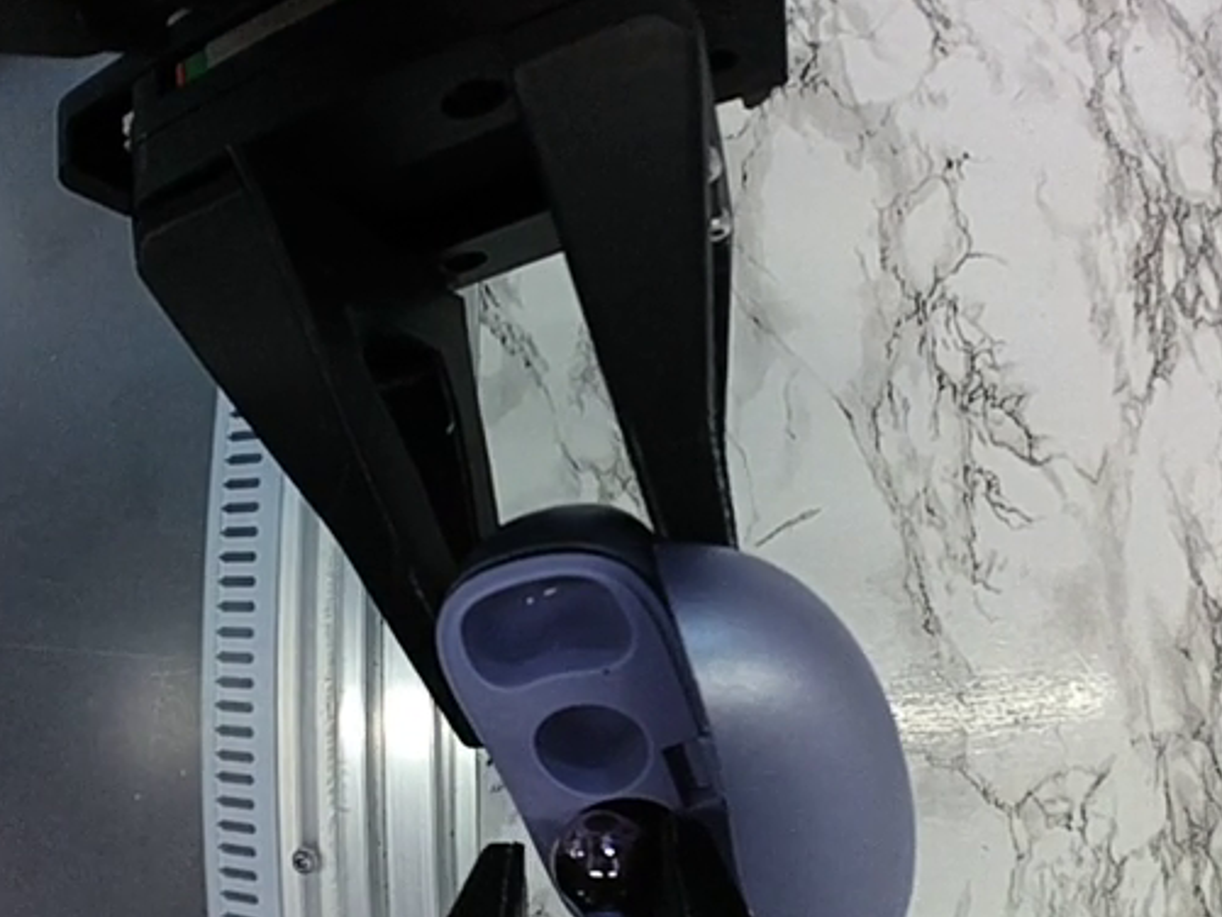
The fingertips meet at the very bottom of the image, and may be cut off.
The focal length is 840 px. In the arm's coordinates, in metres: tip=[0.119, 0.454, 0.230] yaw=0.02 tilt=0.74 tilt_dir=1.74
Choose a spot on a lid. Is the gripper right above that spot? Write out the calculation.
Lid: at (786, 776)
Spot straight below the gripper: (653, 746)
Error right in the picture ~ 0.021 m
Error up in the picture ~ 0.017 m (as if seen from straight overhead; perspective puts the point's pixel below the landing spot)
Picture right, in the arm's axes = (cos(yaw), sin(yaw)) = (cos(0.02), sin(0.02)) = (1.000, 0.020)
Picture up, in the arm's axes = (-sin(yaw), cos(yaw)) = (-0.020, 1.000)
Move = error right * picture right + error up * picture up = 0.021 * (1.000, 0.020) + 0.017 * (-0.020, 1.000) = (0.021, 0.017) m
New position = tip + move = (0.119, 0.454) + (0.021, 0.017) = (0.140, 0.471) m
Length of the move = sqrt(0.021**2 + 0.017**2) = 0.027 m
Lined up (within 0.02 m)? 0.027 >= 0.02, so no
